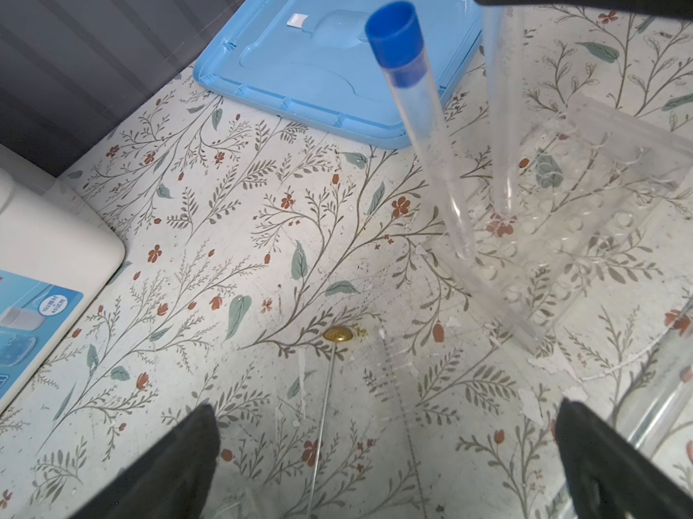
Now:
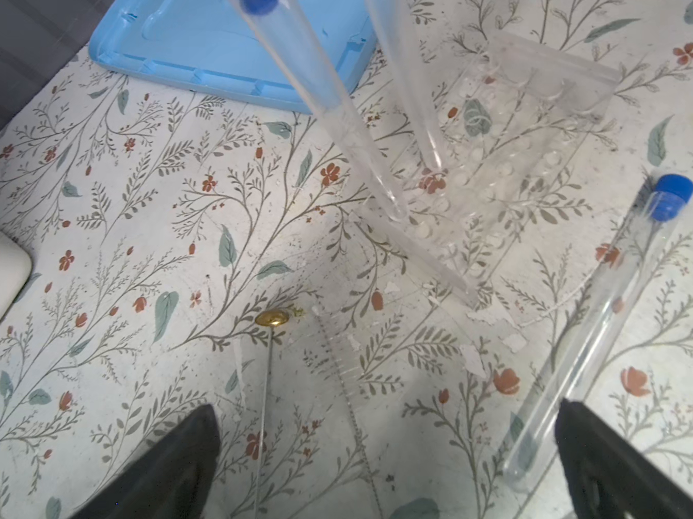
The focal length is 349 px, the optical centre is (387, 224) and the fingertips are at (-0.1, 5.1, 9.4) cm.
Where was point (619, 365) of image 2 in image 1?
[685, 436]
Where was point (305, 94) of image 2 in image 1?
[421, 148]
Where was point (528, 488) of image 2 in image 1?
out of view
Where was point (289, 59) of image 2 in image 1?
[415, 120]
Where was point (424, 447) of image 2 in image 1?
[476, 483]
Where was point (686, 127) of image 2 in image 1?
out of view
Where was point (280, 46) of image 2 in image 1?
[411, 110]
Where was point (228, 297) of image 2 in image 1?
[297, 308]
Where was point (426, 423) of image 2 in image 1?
[480, 461]
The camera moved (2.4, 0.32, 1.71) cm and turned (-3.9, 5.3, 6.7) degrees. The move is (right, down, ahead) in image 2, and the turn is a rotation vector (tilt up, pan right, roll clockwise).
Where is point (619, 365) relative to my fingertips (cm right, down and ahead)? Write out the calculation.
Same point in image 1: (685, 436)
Lens distortion: small
Corrected for the turn = (685, 436) rotated by (3.9, -5.3, -6.7) degrees = (643, 361)
Disparity in x = 643 - 619 = 24 px
Pixels from centre = 643 - 387 = 256 px
Depth = (focal length * move right - pixels from centre * move ahead) / disparity = (349 * 2.4 - 256 * 1.71) / 24 = (837.6 - 437.76) / 24 = 399.84 / 24 = 16.7 cm
Right of the camera: about 11.1 cm
Down from the camera: about 6.3 cm
Offset = (right, down, depth) - fingertips = (11.1, 6.3, 16.7) - (-0.1, 5.1, 9.4) = (11.2, 1.2, 7.3) cm
If I closed now, would that point be between the fingertips? no
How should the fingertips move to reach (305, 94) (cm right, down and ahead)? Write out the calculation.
Same point in image 1: (421, 148)
Lens distortion: small
Corrected for the turn = (421, 148) rotated by (3.9, -5.3, -6.7) degrees = (378, 121)
Disparity in x = 378 - 305 = 73 px
Pixels from centre = 378 - 387 = -9 px
Depth = (focal length * move right - pixels from centre * move ahead) / disparity = (349 * 2.4 - (-9) * 1.71) / 73 = (837.6 - (-15.39)) / 73 = 852.99 / 73 = 11.7 cm
Right of the camera: about -2.8 cm
Down from the camera: about -4.1 cm
Offset = (right, down, depth) - fingertips = (-2.8, -4.1, 11.7) - (-0.1, 5.1, 9.4) = (-2.7, -9.2, 2.3) cm
If I closed now, would that point be between the fingertips? no
